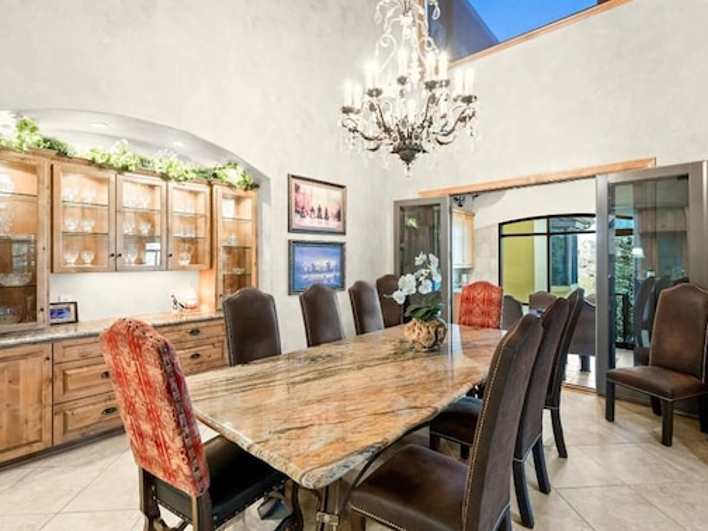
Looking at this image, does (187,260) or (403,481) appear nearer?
(403,481)

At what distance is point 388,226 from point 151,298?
3.11m

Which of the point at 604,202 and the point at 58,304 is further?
the point at 604,202

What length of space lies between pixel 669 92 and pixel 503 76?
163 cm

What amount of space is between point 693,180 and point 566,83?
155 cm

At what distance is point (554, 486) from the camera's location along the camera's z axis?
2385 millimetres

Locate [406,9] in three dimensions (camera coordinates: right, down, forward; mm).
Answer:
(417, -2031, 3146)

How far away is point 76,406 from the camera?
9.52ft

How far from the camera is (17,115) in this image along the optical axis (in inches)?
108

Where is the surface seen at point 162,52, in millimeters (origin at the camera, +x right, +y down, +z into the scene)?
(-1604, -1782, 3336)

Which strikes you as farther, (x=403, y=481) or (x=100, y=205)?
(x=100, y=205)

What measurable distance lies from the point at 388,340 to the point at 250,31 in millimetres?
3360

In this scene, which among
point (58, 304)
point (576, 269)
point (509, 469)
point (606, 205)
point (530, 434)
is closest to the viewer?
point (509, 469)

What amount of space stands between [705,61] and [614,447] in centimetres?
330

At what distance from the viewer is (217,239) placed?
3.96 meters

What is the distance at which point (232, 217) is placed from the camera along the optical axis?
4.23m

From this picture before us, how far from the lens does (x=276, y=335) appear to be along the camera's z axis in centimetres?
270

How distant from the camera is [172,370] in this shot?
49.2 inches

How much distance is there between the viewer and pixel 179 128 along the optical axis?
135 inches

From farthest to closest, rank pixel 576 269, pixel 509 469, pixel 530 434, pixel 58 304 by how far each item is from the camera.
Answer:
pixel 576 269
pixel 58 304
pixel 530 434
pixel 509 469

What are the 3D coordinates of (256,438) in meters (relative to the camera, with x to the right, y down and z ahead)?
(-0.33, 0.58, 1.36)

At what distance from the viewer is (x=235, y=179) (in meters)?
4.06

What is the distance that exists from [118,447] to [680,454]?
3962 millimetres
